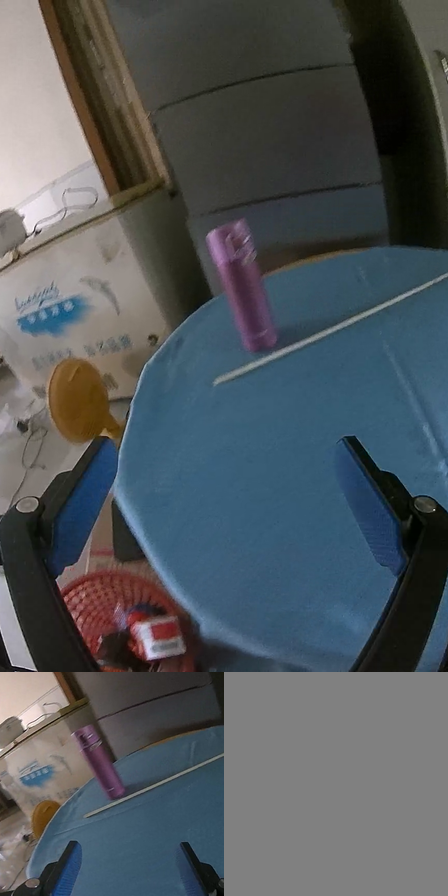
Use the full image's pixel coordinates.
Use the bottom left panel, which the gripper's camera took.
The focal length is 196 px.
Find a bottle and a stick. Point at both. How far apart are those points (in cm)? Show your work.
Bottle: pixel (100, 765), depth: about 52.2 cm
Stick: pixel (170, 778), depth: about 53.2 cm
Gap across the image: about 19.5 cm
Depth gap = 53.2 - 52.2 = 1.0 cm
Total distance = sqrt(gap across the image^2 + depth gap^2) = sqrt(19.5^2 + 1.0^2) = 19.5 cm
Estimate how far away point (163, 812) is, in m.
0.44
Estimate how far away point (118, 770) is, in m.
0.73
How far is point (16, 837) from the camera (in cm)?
203.0
